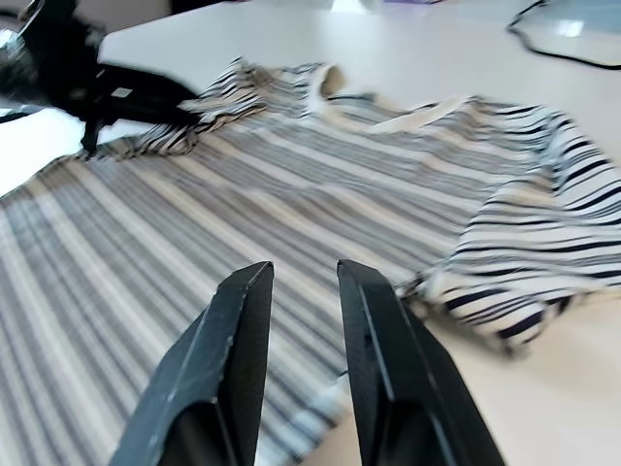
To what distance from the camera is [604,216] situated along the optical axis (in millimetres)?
176

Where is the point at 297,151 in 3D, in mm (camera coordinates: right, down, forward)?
(-11, -93, 277)

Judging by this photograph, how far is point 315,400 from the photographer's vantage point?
126 millimetres

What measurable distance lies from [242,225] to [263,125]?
0.520 feet

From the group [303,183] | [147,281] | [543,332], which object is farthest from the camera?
[303,183]

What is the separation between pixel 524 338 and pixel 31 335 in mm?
256

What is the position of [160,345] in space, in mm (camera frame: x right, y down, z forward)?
(-78, 49, 154)

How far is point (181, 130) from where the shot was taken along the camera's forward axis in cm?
29.9

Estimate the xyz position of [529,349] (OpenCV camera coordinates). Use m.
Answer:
(0.099, 0.044, 0.133)

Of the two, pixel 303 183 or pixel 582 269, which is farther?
pixel 303 183

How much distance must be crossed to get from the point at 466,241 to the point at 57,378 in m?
0.232

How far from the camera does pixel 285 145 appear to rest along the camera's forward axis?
11.33 inches

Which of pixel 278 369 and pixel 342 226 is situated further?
pixel 342 226

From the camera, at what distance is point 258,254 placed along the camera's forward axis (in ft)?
0.627

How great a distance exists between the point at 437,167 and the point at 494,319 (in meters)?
0.144

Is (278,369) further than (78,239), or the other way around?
(78,239)

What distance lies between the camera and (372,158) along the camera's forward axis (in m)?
0.256

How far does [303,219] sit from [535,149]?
0.199 meters

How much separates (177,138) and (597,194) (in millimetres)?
343

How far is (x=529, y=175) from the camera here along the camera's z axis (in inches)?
8.37

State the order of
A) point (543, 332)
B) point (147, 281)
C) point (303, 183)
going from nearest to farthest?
point (543, 332), point (147, 281), point (303, 183)

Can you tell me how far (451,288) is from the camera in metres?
0.146

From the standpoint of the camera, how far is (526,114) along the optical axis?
278 millimetres
